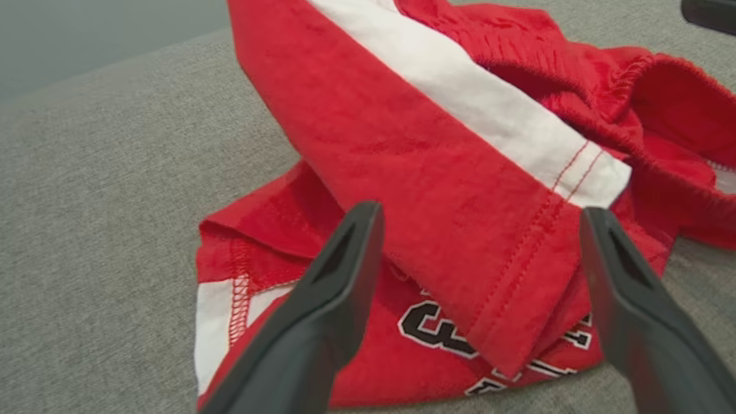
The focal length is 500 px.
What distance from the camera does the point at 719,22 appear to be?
0.351 feet

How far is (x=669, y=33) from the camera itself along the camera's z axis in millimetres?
276

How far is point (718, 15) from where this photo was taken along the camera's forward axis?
107mm

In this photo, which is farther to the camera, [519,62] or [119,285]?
[119,285]

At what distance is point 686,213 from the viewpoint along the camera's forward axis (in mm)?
158

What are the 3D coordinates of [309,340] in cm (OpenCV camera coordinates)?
(-0.8, 2.0, 7.9)

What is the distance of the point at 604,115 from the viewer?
16.6 cm

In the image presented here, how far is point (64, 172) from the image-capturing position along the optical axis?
0.821ft

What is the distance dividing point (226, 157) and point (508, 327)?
157 mm

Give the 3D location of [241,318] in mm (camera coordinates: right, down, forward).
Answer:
(-40, 37, 176)

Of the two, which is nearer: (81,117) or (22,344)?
(22,344)

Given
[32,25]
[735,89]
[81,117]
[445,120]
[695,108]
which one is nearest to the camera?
[445,120]

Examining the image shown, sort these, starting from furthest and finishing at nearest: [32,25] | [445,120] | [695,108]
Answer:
[32,25]
[695,108]
[445,120]

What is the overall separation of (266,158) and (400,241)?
10.9 centimetres

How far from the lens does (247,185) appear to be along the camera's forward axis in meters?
0.224

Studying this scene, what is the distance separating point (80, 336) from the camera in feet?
0.604

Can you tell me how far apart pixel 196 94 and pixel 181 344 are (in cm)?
15.4

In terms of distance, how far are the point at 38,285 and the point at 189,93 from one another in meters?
0.125

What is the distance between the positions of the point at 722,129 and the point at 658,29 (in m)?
0.142

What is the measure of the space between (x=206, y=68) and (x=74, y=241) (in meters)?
0.132

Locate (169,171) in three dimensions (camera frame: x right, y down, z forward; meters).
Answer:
(-0.086, -0.016, 0.239)

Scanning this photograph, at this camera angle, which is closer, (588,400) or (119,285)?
(588,400)

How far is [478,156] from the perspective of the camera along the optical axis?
13.4cm
